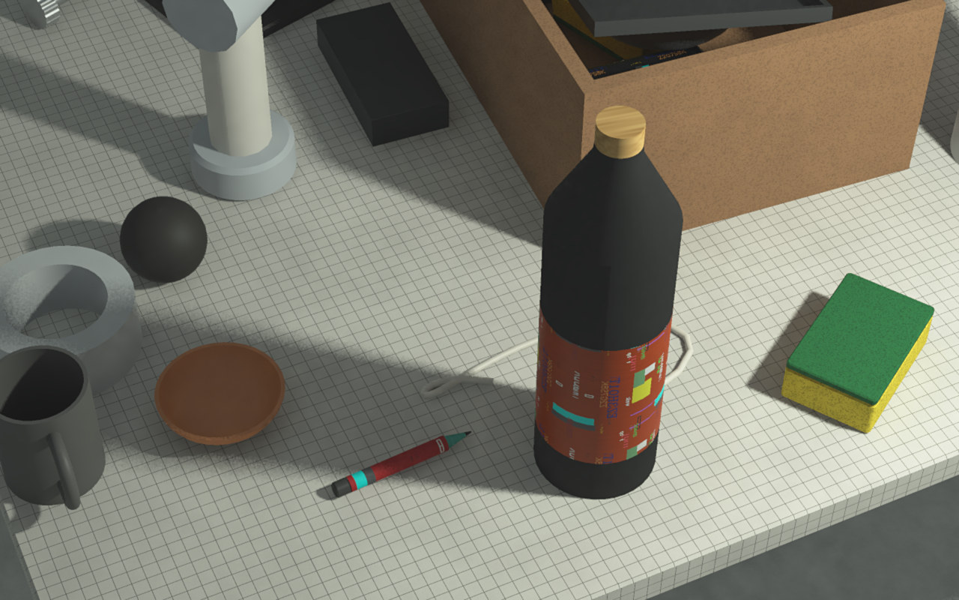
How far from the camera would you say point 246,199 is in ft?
5.101

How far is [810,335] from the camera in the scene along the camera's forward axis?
4.627 ft

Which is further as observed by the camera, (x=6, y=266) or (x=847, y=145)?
(x=847, y=145)

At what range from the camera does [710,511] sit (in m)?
1.346

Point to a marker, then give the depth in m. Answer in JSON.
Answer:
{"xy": [395, 463], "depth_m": 1.360}

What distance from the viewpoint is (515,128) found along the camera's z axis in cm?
157.2

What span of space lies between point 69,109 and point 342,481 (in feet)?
1.575

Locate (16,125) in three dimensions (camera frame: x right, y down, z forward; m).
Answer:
(-0.389, -0.146, 1.621)

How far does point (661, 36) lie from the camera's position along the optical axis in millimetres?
1543

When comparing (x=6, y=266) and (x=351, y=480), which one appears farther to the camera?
(x=6, y=266)

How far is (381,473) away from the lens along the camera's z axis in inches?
53.37

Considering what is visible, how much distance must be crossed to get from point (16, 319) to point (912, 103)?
0.719 meters

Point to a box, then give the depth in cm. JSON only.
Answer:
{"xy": [382, 74], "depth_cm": 162.4}

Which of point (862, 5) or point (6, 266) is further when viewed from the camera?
point (862, 5)

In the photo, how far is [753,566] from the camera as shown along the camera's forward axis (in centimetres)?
208.7

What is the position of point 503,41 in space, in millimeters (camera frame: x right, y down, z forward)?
(19, -206, 1539)

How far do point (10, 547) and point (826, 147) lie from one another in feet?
3.420

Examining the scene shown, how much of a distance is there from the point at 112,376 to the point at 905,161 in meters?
0.664

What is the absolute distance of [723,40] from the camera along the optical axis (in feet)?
5.580
